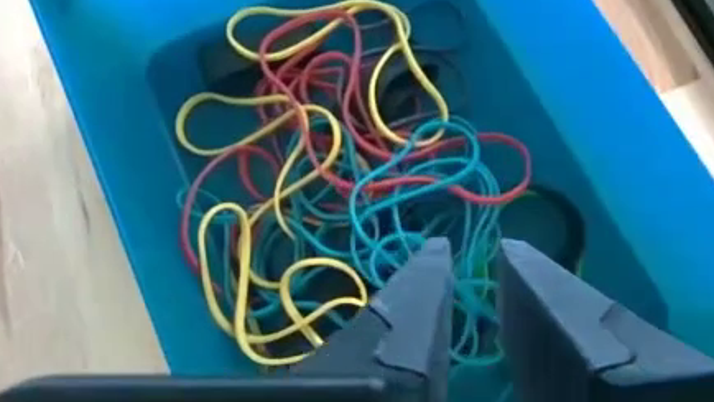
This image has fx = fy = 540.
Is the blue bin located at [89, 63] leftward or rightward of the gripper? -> left
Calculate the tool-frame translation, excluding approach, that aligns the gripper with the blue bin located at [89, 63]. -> 0.145 metres left; 0.023 metres up
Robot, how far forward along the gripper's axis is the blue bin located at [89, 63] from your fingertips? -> 0.115 metres
